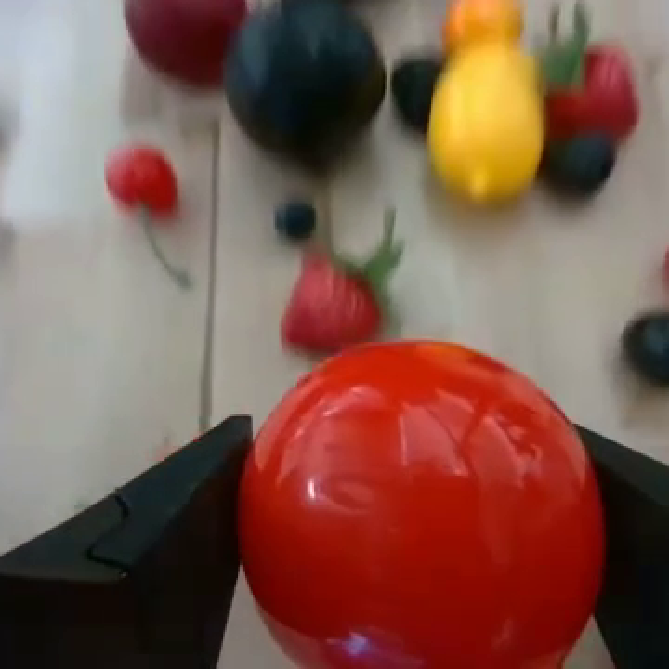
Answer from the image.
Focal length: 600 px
TCP delta to the strawberry at pixel (335, 313) ... 0.014 meters to the left, then 0.001 meters up, then 0.078 meters forward
fingertip distance (the round glossy red fruit at pixel (422, 504)) ... 0.038 meters
